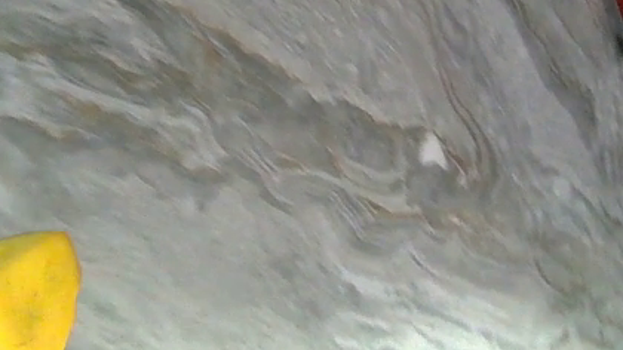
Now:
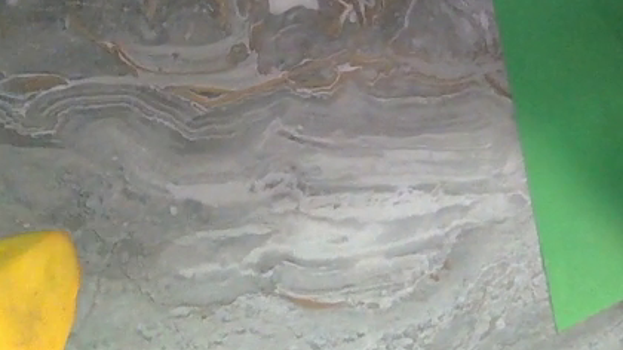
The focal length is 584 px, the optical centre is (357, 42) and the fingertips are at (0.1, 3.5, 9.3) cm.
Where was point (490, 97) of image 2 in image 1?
[536, 277]
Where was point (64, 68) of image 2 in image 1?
[305, 159]
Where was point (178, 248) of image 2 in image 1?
[338, 320]
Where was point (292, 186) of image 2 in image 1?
[410, 299]
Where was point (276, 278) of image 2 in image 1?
out of view
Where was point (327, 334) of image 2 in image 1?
out of view
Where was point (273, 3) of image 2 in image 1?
[423, 156]
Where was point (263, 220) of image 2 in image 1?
[389, 319]
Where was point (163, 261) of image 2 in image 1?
[328, 327]
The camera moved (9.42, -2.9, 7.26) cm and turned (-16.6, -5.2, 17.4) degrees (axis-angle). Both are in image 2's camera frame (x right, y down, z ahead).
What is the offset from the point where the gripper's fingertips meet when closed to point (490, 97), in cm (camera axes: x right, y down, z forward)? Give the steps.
In image 1: (536, 277)
Lens distortion: small
Without the rotation = (536, 277) rotated by (16.6, 5.2, -17.4) degrees = (620, 34)
Shift in x = 620 − 490 = 130 px
Pixels from centre = 620 − 357 = 263 px
Depth = (focal length × move right − pixels from centre × move ahead) / shift = (584 × 9.42 − 263 × 7.26) / 130 = (5501.28 − 1909.38) / 130 = 3591.9 / 130 = 27.6 cm
Right of the camera = (x − centre x) × depth / focal length = (490 − 357) × 27.6 / 584 = 6.3 cm
Down from the camera = (y − centre y) × depth / focal length = (97 − 42) × 27.6 / 584 = 2.6 cm
From the fingertips = (right, down, depth) − fingertips = (6.3, 2.6, 27.6) − (0.1, 3.5, 9.3) = (6.2, -0.9, 18.3) cm
Between the fingers? no
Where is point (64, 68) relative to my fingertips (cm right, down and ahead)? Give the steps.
In image 1: (305, 159)
Lens distortion: small
Without the rotation = (305, 159) rotated by (16.6, 5.2, -17.4) degrees = (369, -7)
Shift in x = 369 − 64 = 305 px
Pixels from centre = 369 − 357 = 12 px
Depth = (focal length × move right − pixels from centre × move ahead) / shift = (584 × 9.42 − 12 × 7.26) / 305 = (5501.28 − 87.12) / 305 = 5414.16 / 305 = 17.8 cm
Right of the camera = (x − centre x) × depth / focal length = (64 − 357) × 17.8 / 584 = -8.9 cm
Down from the camera = (y − centre y) × depth / focal length = (68 − 42) × 17.8 / 584 = 0.8 cm
From the fingertips = (right, down, depth) − fingertips = (-8.9, 0.8, 17.8) − (0.1, 3.5, 9.3) = (-9.0, -2.7, 8.5) cm
Between the fingers? no
